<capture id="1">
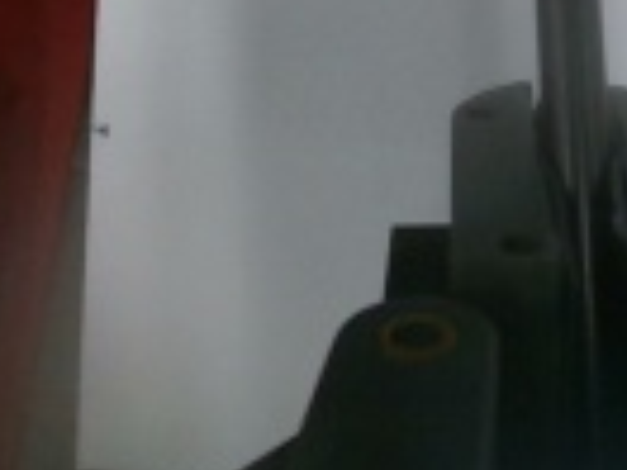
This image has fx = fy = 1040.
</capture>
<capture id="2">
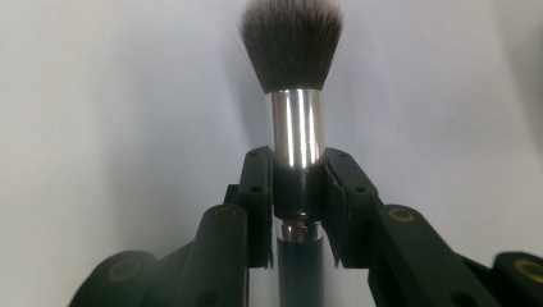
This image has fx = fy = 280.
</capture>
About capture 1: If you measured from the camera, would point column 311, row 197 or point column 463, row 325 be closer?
Point column 463, row 325 is the nearer one.
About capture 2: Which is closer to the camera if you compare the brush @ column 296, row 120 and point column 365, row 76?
The brush @ column 296, row 120 sits closer.
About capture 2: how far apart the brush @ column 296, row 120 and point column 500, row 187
I'd say 11.6 centimeters.
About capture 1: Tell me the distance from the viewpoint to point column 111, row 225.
Close to 17.9 centimeters.
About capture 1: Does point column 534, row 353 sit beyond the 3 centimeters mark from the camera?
Yes
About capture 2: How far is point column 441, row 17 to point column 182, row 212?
16.0 centimeters
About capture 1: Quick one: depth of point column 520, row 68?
Maybe 15.8 centimeters.
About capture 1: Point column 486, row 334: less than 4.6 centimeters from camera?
No
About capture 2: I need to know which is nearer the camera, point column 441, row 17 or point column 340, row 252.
Should be point column 340, row 252.
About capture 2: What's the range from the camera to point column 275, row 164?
8.9 centimeters or so.
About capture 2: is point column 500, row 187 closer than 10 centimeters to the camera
No
